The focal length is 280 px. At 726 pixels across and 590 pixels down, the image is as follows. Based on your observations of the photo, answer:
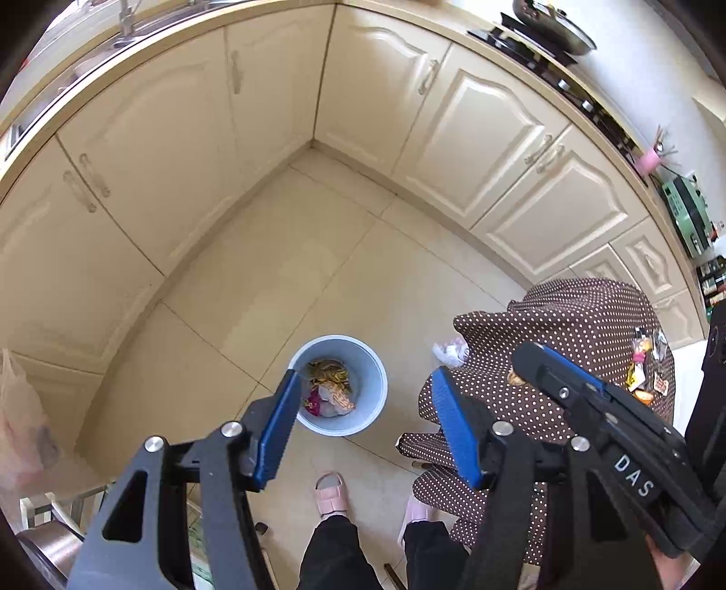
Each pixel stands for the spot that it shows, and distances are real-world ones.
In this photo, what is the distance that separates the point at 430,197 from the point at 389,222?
204 mm

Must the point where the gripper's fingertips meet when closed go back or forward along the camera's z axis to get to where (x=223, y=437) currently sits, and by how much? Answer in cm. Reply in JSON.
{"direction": "back", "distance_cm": 6.0}

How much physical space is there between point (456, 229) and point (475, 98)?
0.61 meters

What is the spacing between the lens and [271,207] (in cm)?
102.9

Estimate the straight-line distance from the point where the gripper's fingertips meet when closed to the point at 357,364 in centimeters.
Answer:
64.7

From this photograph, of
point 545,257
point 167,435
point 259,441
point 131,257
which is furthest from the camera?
point 545,257

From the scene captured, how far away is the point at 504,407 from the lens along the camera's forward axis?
0.38 meters

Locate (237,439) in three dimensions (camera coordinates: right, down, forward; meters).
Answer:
(-0.039, 0.042, 0.072)

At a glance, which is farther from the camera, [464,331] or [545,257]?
[545,257]

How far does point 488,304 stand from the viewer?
3.654 ft

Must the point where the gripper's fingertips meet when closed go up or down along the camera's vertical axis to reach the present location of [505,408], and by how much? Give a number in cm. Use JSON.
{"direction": "down", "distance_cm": 12.9}

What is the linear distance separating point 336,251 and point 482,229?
601mm

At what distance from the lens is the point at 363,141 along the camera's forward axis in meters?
1.00

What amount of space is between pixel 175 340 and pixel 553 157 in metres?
1.37

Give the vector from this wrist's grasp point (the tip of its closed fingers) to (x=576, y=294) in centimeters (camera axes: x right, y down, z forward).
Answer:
(42.9, -5.2, 31.8)

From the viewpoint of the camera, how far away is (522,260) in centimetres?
105.5

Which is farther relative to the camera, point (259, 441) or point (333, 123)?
point (333, 123)

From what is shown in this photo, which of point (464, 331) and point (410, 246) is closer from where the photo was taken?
point (464, 331)

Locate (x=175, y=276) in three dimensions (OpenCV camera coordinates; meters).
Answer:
(-0.677, -0.094, 0.825)

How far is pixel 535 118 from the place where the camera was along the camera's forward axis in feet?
1.85

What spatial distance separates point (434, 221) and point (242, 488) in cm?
124.2

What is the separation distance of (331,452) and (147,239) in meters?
0.85

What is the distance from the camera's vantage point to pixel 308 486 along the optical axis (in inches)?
29.41

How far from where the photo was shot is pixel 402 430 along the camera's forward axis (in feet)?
2.87

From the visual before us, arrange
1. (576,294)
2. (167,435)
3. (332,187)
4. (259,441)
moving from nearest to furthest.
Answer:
(259,441), (576,294), (167,435), (332,187)

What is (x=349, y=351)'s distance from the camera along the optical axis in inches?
28.57

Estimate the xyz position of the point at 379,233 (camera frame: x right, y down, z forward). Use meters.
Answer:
(0.057, -0.277, 1.098)
